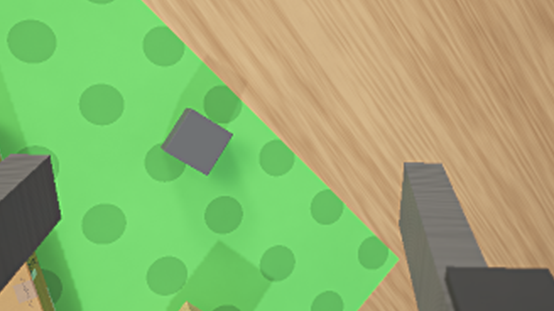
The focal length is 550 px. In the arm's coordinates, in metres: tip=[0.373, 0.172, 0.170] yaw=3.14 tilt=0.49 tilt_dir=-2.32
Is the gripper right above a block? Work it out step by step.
Block: at (196, 141)
Spot straight below the gripper: (177, 147)
Gap right in the image: about 0.011 m
Gap up in the image: about 0.004 m
Image right, in the arm's axes = (cos(yaw), sin(yaw)) = (cos(3.14), sin(3.14)) = (-1.000, 0.002)
Image up, in the arm's axes = (-sin(yaw), cos(yaw)) = (-0.002, -1.000)
Move = gap right * image right + gap up * image up = 0.011 * (-1.000, 0.002) + 0.004 * (-0.002, -1.000) = (-0.011, -0.004) m
New position = tip + move = (0.373, 0.172) + (-0.011, -0.004) = (0.362, 0.168) m
Distance to move = sqrt((-0.011)^2 + (-0.004)^2) = 0.012 m
Lined up (within 0.02 m)? 0.012 < 0.02, so yes
